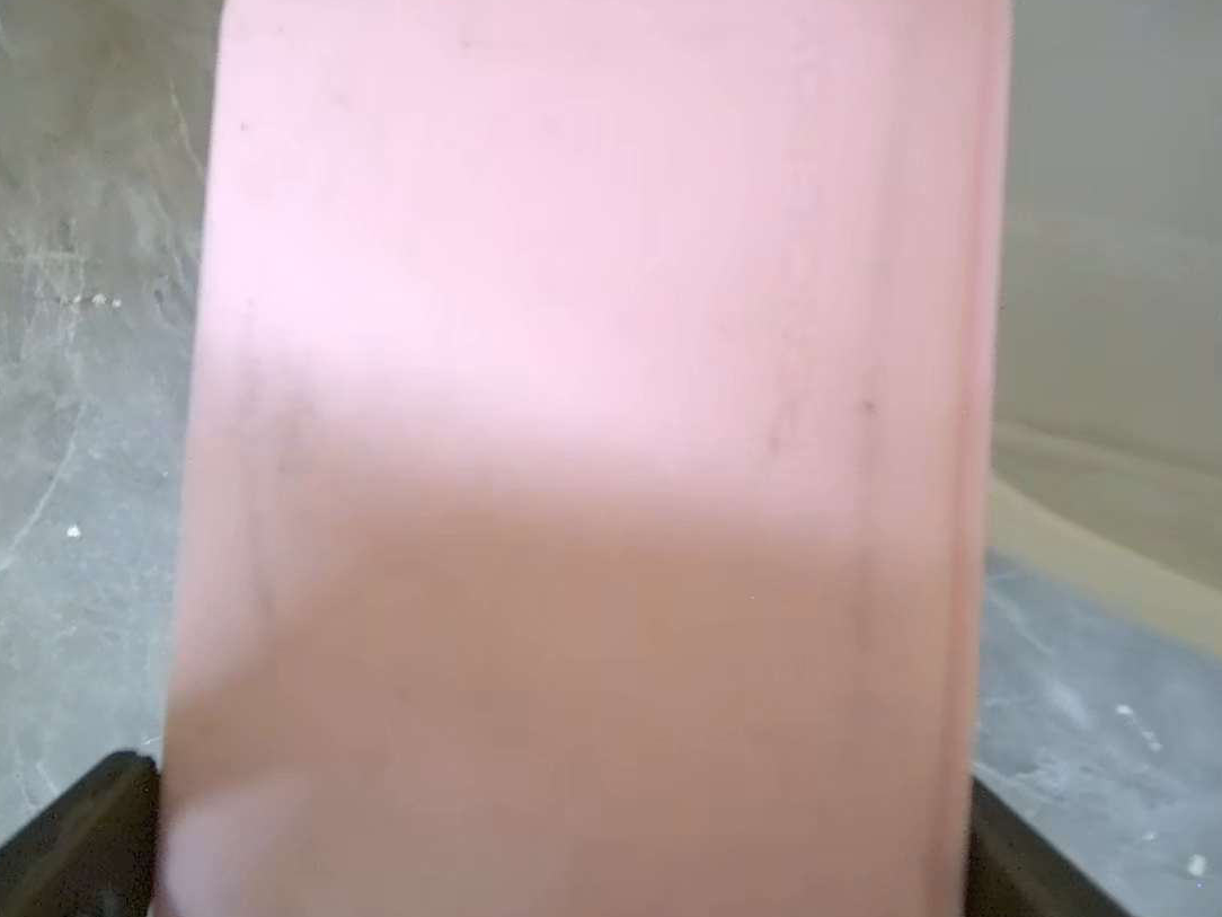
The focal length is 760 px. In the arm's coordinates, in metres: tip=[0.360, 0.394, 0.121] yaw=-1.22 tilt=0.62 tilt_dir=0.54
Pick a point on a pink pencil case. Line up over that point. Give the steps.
Pink pencil case: pixel (583, 324)
Where the gripper would land: (568, 619)
Offset right in the picture ≈ 0.009 m
Offset up in the picture ≈ 0.052 m
Picture right, in the arm's axes = (cos(yaw), sin(yaw)) = (cos(-1.22), sin(-1.22)) = (0.344, -0.939)
Picture up, in the arm's axes = (-sin(yaw), cos(yaw)) = (0.939, 0.344)
Move = offset right × picture right + offset up × picture up = 0.009 × (0.344, -0.939) + 0.052 × (0.939, 0.344) = (0.052, 0.009) m
Goal = tip + move = (0.360, 0.394) + (0.052, 0.009) = (0.412, 0.403) m
Distance to move = √(0.052² + 0.009²) = 0.053 m
Already lined up (within 0.02 m)? 0.053 ≥ 0.02, so no
